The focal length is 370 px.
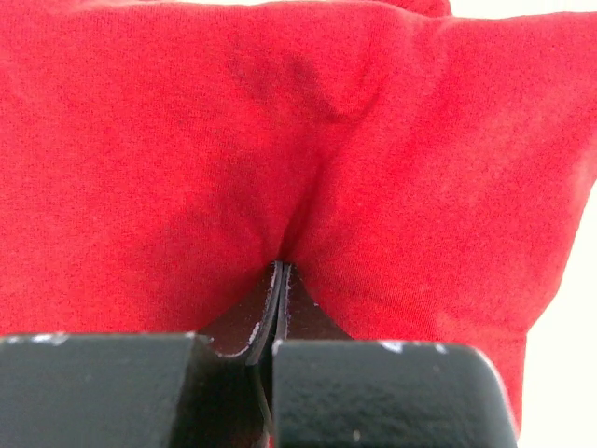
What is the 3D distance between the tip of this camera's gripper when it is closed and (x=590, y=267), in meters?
0.184

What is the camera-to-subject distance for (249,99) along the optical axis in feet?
0.382

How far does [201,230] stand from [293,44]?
0.065 m

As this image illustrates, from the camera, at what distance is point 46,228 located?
0.115m

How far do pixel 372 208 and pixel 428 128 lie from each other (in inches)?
1.24

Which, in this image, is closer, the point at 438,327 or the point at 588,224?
the point at 438,327

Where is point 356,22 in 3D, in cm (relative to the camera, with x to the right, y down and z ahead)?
(1.8, -6.3, 11.2)

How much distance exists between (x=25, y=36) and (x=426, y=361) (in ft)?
0.439

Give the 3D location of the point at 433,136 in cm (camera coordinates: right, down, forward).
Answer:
(4.4, -2.9, 11.7)

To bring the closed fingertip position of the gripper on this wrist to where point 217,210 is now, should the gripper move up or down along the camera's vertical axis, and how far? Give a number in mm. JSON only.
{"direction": "up", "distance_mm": 23}

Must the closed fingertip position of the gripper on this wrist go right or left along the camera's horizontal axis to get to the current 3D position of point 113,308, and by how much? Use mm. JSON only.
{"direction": "left", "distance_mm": 56}

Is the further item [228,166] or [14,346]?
[228,166]

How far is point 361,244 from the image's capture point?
0.120 metres

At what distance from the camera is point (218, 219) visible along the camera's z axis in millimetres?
123

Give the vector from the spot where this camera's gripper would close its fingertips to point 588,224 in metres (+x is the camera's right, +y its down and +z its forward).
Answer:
(0.169, -0.019, 0.053)

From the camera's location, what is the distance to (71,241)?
11.7 cm

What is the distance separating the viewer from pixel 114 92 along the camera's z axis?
0.110 metres

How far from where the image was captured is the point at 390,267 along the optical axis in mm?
119

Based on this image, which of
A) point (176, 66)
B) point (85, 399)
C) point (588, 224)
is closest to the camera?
point (85, 399)

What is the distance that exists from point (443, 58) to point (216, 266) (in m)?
0.102

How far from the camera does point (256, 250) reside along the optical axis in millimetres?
130

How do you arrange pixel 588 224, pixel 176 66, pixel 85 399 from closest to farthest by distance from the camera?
pixel 85 399, pixel 176 66, pixel 588 224

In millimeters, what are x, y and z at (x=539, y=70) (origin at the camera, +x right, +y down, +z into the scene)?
(77, -50, 115)

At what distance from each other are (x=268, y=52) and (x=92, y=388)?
0.105 metres

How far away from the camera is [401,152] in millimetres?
118

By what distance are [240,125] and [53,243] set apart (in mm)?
71
